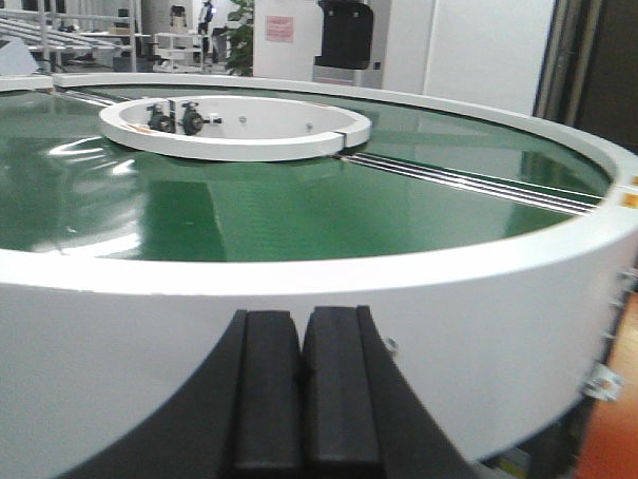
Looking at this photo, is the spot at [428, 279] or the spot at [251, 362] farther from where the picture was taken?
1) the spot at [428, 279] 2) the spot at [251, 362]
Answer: 1) the spot at [428, 279]
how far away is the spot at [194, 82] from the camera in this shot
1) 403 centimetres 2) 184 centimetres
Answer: 2) 184 centimetres
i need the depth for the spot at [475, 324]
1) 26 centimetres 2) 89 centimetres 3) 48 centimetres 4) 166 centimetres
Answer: 3) 48 centimetres
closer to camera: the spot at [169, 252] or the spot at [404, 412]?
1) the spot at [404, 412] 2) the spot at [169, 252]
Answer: 1) the spot at [404, 412]
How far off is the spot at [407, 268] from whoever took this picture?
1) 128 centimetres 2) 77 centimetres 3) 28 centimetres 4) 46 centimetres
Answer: 4) 46 centimetres
